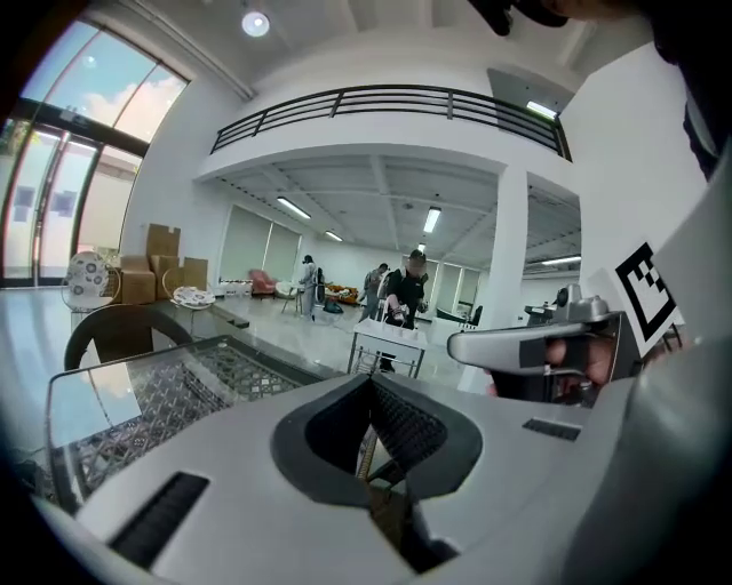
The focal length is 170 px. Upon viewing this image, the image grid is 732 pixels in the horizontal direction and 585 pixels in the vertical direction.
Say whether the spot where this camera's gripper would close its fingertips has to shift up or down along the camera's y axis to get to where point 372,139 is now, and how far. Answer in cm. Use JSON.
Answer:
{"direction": "up", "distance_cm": 148.6}

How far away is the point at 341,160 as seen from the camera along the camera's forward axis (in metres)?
1.985

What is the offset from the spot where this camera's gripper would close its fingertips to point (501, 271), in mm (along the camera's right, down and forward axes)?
(1031, -203, 1025)

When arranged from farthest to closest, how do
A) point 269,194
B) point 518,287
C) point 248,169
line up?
point 269,194 → point 248,169 → point 518,287

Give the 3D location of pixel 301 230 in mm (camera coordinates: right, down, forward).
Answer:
(-1968, -1813, 4822)

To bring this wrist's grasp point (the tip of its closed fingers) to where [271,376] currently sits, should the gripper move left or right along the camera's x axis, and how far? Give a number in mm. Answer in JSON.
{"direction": "left", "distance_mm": 265}

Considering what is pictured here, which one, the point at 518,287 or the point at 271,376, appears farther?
the point at 518,287

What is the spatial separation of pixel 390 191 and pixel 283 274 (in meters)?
3.895

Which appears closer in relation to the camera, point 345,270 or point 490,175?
point 490,175

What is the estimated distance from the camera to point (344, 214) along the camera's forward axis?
13.055ft

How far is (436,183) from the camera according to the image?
2073 mm

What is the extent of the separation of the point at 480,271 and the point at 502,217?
3.910 metres

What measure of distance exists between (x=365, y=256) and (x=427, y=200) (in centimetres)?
247.7

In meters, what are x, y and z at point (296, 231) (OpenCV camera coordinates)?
(-2.044, -1.727, 4.663)

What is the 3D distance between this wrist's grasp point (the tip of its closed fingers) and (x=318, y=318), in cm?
379.4

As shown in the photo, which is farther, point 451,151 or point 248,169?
point 248,169

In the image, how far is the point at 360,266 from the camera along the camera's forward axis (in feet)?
15.123

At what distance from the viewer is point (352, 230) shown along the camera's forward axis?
454.4cm

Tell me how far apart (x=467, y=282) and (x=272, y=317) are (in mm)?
4971

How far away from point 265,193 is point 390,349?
13.498 ft

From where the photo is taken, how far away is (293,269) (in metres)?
4.983

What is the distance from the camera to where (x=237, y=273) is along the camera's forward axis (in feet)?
12.112

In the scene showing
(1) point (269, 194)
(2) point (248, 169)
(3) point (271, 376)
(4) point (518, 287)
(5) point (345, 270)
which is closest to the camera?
(3) point (271, 376)

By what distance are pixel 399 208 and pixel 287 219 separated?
10.798 ft

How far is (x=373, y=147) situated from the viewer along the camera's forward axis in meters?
1.387

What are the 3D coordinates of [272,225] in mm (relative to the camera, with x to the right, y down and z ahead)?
(-2638, -1822, 4308)

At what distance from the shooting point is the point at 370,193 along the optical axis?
2.547m
